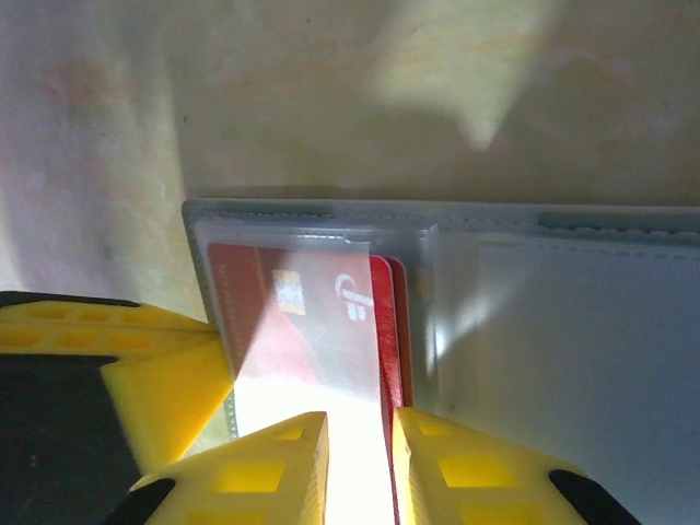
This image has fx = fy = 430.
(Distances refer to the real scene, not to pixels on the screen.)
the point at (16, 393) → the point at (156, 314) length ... 2 in
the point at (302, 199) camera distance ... 4 in
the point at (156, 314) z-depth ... 5 in
